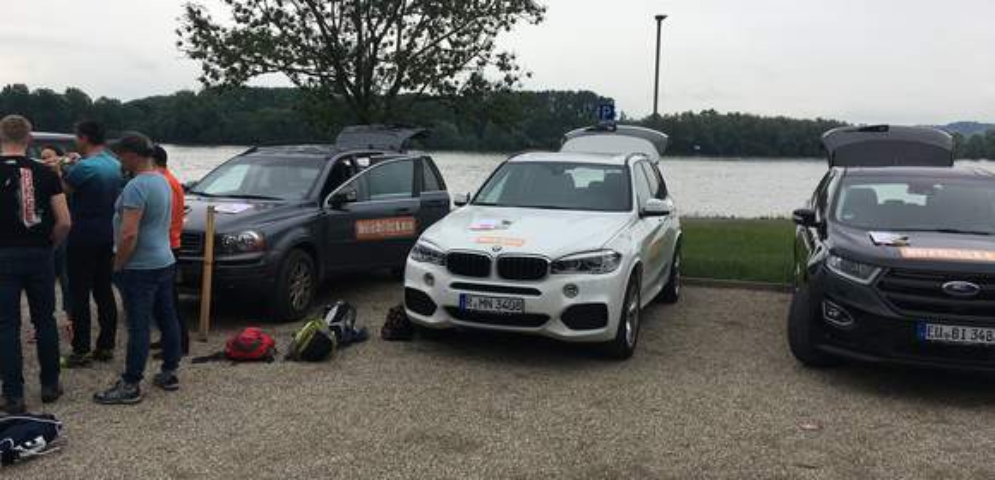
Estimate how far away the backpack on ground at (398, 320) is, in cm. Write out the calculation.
Edge pixels: (398, 303), (398, 341)
True size ~ 32.4 cm
Size in the image = 341 - 303 = 38 px
Focal length ~ 830 px
Depth = focal length * true size / size in the image = 830 * 32.4 / 38 = 707.7 cm
